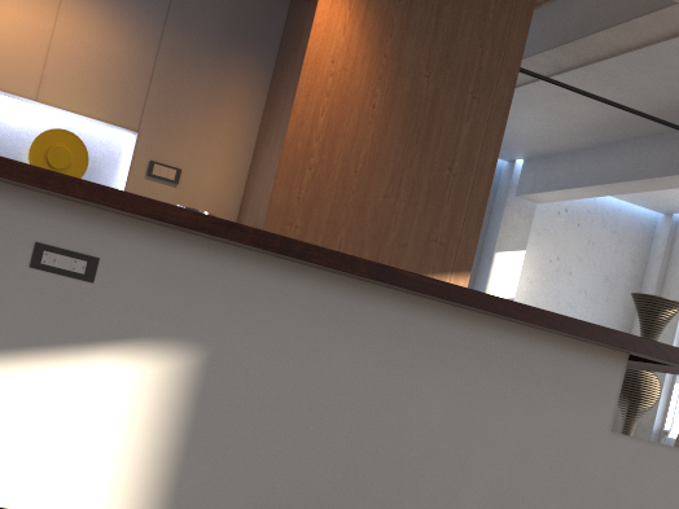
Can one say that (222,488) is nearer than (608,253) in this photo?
Yes

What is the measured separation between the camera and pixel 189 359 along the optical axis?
3107mm

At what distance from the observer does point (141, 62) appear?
5.75 metres

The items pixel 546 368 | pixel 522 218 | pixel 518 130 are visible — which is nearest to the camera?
pixel 546 368

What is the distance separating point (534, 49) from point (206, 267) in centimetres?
676

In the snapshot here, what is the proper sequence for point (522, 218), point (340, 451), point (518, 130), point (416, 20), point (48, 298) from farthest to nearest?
1. point (522, 218)
2. point (518, 130)
3. point (416, 20)
4. point (340, 451)
5. point (48, 298)

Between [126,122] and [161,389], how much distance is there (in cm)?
287

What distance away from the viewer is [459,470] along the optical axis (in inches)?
132

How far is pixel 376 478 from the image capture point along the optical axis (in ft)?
10.7

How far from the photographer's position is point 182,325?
122 inches

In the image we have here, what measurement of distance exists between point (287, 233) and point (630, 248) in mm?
12237

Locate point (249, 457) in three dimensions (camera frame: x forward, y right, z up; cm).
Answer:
(316, -25, -56)

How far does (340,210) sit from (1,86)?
1.67 m

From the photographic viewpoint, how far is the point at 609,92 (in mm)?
11545

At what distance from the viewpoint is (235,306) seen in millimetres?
3150

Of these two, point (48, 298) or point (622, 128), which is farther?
point (622, 128)

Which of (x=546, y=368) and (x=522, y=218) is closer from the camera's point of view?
(x=546, y=368)

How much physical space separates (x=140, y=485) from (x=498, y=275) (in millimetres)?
12867

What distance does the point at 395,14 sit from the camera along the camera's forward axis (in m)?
5.58

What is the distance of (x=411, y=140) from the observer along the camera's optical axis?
5.60m

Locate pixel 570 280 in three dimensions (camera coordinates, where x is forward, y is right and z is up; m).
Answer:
(16.43, 3.34, -0.37)

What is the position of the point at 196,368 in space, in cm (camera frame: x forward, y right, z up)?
(311, -39, -31)

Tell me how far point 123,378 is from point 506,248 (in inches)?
510
